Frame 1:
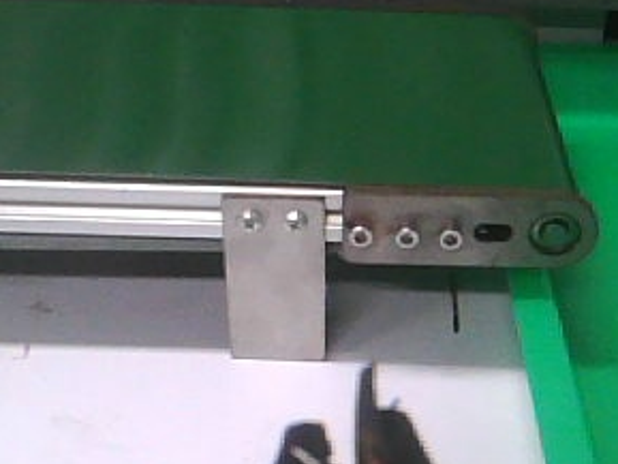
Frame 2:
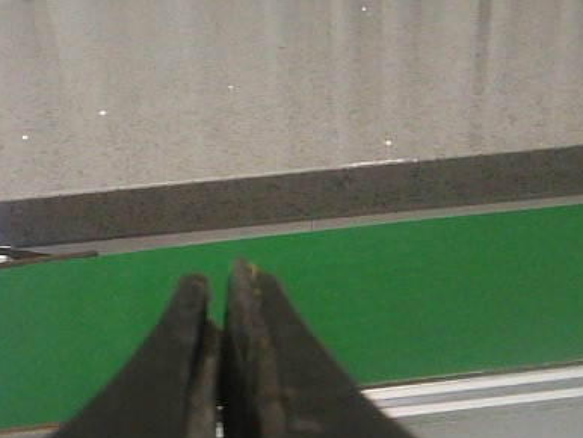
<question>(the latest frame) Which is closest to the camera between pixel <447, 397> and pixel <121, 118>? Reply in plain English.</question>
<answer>Of pixel <121, 118> and pixel <447, 397>, the one nearer the lens is pixel <447, 397>.</answer>
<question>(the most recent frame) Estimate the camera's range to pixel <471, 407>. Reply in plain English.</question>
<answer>Along the camera's viewing axis, pixel <471, 407> is 40.2cm out.</answer>
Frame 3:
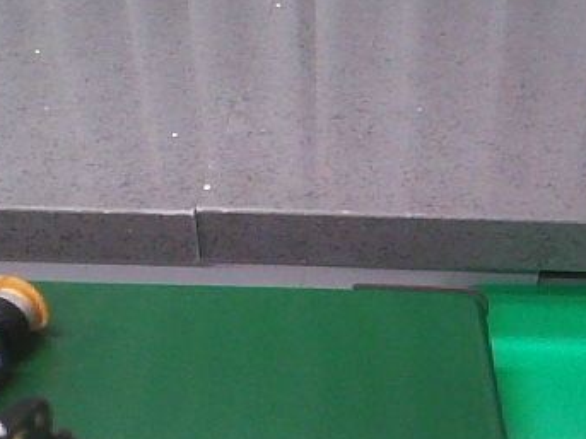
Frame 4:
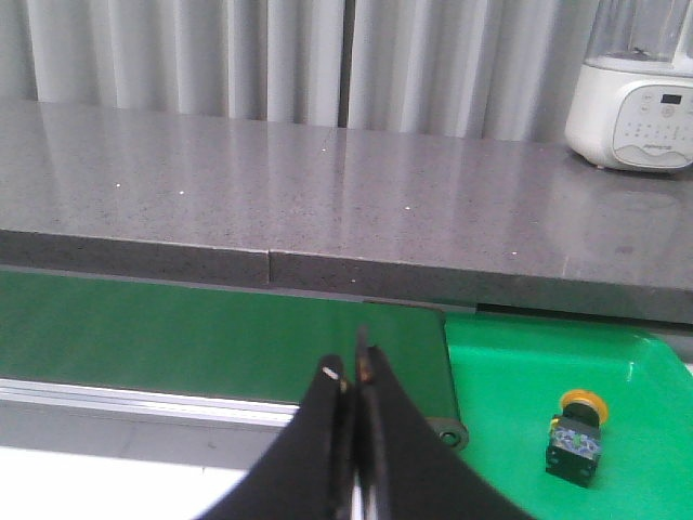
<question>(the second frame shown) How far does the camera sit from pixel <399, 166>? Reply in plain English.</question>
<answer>The image puts pixel <399, 166> at a depth of 55.2cm.</answer>
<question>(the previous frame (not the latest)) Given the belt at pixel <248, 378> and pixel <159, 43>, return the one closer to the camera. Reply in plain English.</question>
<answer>Of the belt at pixel <248, 378> and pixel <159, 43>, the one in front from the camera's view is the belt at pixel <248, 378>.</answer>
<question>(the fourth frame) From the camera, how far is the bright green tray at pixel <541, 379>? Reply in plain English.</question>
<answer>The image puts the bright green tray at pixel <541, 379> at a depth of 53.8cm.</answer>
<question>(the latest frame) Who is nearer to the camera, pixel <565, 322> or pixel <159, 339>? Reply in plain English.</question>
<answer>Comparing pixel <565, 322> with pixel <159, 339>, the nearer to the camera is pixel <159, 339>.</answer>
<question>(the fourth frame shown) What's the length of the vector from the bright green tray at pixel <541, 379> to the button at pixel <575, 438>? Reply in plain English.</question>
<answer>The distance separating the bright green tray at pixel <541, 379> and the button at pixel <575, 438> is roughly 11.7cm.</answer>
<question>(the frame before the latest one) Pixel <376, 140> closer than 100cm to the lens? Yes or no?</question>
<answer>yes</answer>
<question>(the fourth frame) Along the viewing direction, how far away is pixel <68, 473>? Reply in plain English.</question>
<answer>The estimated depth of pixel <68, 473> from the camera is 40.4cm.</answer>
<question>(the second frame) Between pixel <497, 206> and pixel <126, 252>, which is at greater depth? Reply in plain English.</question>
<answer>Seen from the camera, of pixel <497, 206> and pixel <126, 252> the further one is pixel <497, 206>.</answer>
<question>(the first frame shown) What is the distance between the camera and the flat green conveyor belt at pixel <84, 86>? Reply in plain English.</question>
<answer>Along the camera's viewing axis, the flat green conveyor belt at pixel <84, 86> is 39.6cm out.</answer>
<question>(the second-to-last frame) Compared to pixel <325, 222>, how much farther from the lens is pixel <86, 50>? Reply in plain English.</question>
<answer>Compared with pixel <325, 222>, pixel <86, 50> is farther from the lens by 26.1cm.</answer>
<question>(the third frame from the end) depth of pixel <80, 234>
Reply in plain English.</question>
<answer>Along the camera's viewing axis, pixel <80, 234> is 54.0cm out.</answer>
